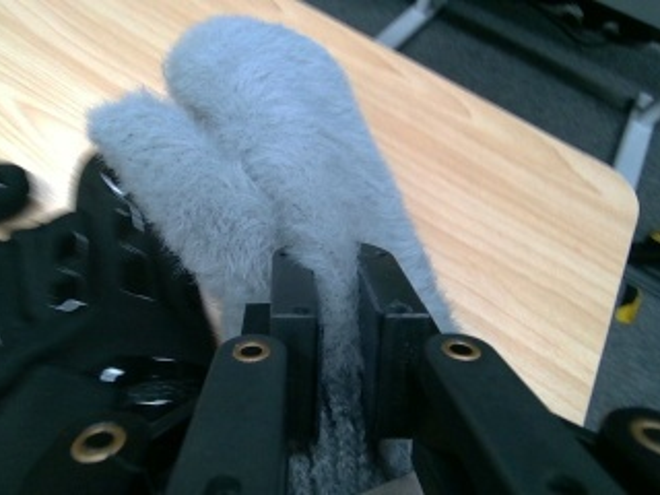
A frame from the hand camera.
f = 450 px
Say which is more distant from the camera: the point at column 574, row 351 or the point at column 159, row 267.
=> the point at column 574, row 351
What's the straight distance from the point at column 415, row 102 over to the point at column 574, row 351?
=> 160 millimetres
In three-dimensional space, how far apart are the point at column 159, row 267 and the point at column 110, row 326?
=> 29 millimetres
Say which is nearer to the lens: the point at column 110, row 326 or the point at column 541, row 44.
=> the point at column 110, row 326
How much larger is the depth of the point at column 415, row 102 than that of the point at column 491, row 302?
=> 60 millimetres
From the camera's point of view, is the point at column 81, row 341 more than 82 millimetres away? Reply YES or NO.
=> YES
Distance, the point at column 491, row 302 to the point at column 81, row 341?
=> 174 millimetres
